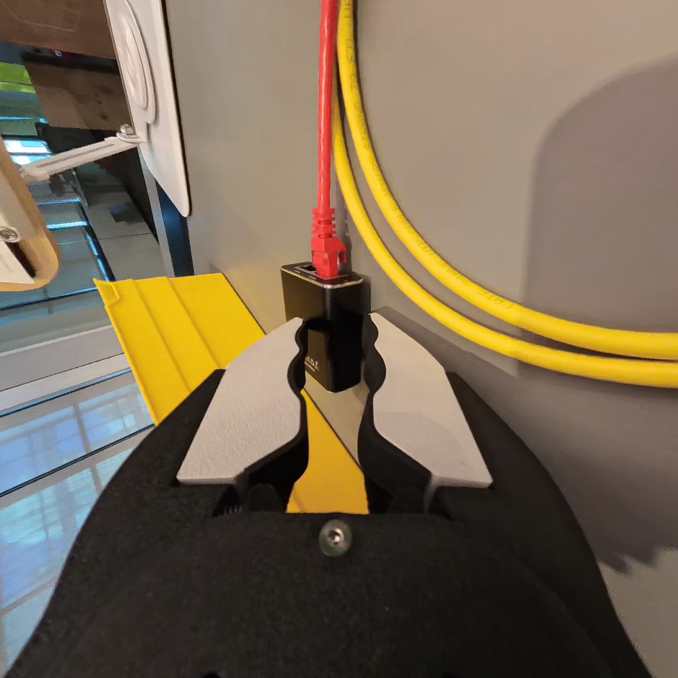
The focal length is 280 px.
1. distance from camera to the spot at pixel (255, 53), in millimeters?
143 mm.
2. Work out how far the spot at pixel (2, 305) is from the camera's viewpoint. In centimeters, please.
316.4 cm.
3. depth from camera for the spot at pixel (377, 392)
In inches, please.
3.3 in.
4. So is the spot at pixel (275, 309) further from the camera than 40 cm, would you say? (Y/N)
N.
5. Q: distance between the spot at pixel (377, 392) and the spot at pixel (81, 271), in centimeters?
507.5 cm.
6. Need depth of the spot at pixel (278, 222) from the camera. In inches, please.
7.1 in.
